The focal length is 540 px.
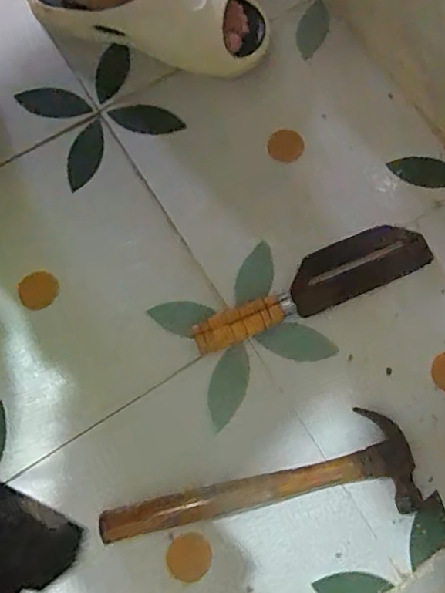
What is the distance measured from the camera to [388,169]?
0.579 meters

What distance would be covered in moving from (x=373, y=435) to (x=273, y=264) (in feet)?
0.647

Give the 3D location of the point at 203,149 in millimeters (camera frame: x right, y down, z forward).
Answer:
(-19, -162, 612)

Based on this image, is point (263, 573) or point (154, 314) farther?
point (154, 314)

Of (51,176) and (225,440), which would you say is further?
(51,176)

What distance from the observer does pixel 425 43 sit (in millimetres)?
504

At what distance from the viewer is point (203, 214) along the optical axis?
592 millimetres

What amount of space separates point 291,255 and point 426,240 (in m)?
0.147

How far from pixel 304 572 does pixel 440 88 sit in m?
0.483

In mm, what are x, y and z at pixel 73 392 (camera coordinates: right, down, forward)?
(-142, 95, 566)

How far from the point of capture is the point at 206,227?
587 millimetres

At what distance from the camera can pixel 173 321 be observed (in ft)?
1.842

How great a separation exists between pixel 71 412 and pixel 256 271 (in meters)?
0.227

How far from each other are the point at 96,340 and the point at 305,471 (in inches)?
9.81

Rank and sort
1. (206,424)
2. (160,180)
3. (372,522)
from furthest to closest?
1. (160,180)
2. (206,424)
3. (372,522)

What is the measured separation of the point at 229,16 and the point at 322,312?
342 millimetres

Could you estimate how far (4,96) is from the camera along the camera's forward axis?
0.656 meters

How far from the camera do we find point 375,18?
0.555m

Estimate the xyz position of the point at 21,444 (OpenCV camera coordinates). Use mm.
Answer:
(-184, 139, 549)

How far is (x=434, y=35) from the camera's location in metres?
0.488

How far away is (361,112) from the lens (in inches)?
23.40

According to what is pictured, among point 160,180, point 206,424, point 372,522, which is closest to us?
point 372,522

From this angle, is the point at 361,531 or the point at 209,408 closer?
the point at 361,531
